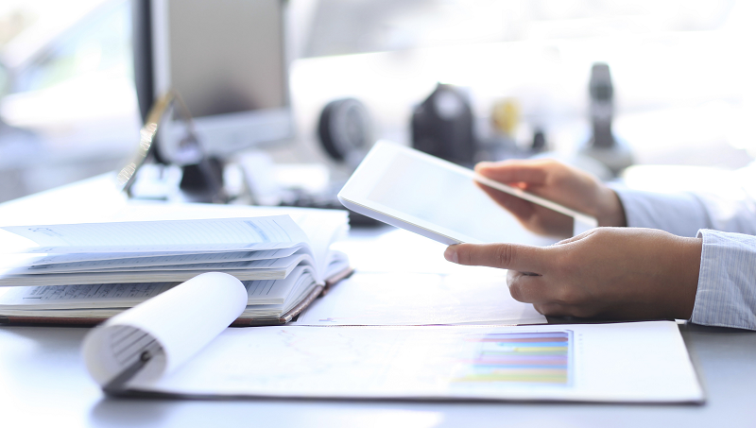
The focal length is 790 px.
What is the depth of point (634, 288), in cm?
46.8
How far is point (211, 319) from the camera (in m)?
0.432
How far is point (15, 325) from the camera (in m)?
0.503
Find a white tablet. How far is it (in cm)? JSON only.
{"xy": [438, 199], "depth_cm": 57.5}
